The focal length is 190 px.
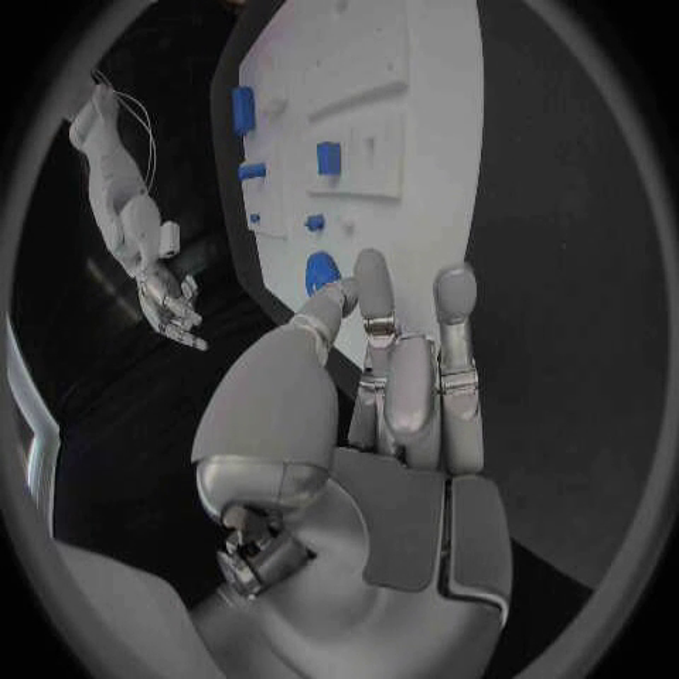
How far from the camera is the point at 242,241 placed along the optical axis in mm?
444

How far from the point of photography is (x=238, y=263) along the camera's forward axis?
21.60 inches

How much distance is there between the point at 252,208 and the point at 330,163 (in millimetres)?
228

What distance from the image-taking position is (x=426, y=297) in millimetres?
150

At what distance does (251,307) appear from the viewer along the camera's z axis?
1203 millimetres

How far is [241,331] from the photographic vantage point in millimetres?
1042

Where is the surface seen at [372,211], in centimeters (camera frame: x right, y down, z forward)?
(2.5, -8.8, 15.2)

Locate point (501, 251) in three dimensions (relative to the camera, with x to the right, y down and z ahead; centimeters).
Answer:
(10.5, -4.7, 9.8)

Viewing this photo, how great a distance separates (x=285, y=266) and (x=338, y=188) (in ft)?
0.560

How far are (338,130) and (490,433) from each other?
0.266m

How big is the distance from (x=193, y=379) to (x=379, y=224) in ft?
3.439

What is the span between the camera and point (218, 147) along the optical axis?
0.370 meters

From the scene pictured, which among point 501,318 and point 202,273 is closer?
point 501,318

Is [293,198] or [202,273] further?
[202,273]

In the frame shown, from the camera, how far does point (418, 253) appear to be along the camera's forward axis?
5.52 inches

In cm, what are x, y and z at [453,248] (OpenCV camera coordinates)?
(7.7, -5.1, 11.7)

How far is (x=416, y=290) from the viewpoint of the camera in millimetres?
154

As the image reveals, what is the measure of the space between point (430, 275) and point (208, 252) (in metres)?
1.271

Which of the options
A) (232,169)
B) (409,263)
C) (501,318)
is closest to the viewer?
(501,318)

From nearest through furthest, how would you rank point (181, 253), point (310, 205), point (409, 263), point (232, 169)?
point (409, 263)
point (310, 205)
point (232, 169)
point (181, 253)

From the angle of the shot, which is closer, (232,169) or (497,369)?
(497,369)

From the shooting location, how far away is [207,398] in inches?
29.22

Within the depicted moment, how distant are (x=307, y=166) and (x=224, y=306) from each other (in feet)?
4.248
